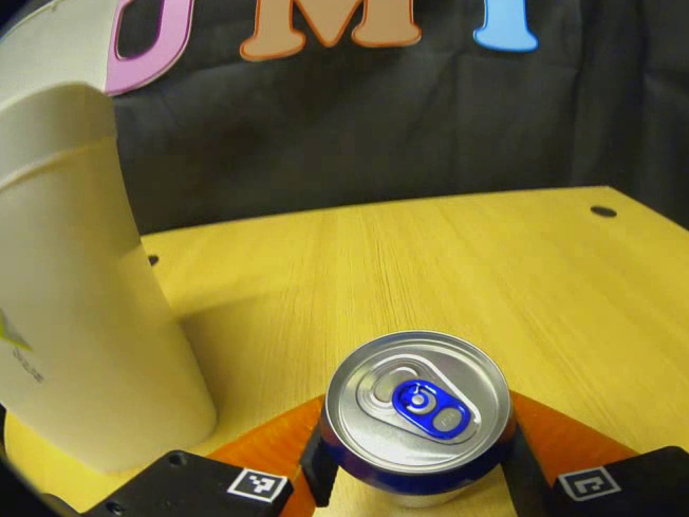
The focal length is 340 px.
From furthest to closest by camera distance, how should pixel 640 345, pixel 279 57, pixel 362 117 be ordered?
pixel 362 117
pixel 279 57
pixel 640 345

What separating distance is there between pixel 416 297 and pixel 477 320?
7.3 centimetres

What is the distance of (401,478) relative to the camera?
0.280 feet

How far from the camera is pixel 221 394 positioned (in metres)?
0.262

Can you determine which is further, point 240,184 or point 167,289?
point 240,184

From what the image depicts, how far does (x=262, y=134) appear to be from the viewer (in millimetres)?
573

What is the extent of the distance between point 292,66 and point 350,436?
61.4 cm

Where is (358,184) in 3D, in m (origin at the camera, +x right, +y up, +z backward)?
(0.025, 0.169, -0.662)

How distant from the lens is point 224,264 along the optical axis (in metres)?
0.472

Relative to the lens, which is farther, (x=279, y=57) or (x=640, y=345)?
(x=279, y=57)

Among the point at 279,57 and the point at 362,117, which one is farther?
the point at 362,117

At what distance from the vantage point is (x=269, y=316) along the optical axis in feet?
1.159

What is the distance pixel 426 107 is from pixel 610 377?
23.22 inches

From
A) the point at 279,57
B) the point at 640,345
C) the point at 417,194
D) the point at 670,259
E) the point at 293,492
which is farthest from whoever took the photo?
the point at 417,194

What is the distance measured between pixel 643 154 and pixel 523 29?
39.0cm

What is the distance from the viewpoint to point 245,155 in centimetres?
59.2

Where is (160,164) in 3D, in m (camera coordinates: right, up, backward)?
(-0.375, 0.199, -0.565)

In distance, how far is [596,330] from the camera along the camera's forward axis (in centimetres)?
24.6

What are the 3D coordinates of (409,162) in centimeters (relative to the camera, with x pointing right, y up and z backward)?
(12.5, 22.1, -64.0)

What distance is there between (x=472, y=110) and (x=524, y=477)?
2.202 feet

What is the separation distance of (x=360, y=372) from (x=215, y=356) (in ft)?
0.805

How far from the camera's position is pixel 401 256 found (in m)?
0.429

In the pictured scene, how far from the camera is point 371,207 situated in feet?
1.922
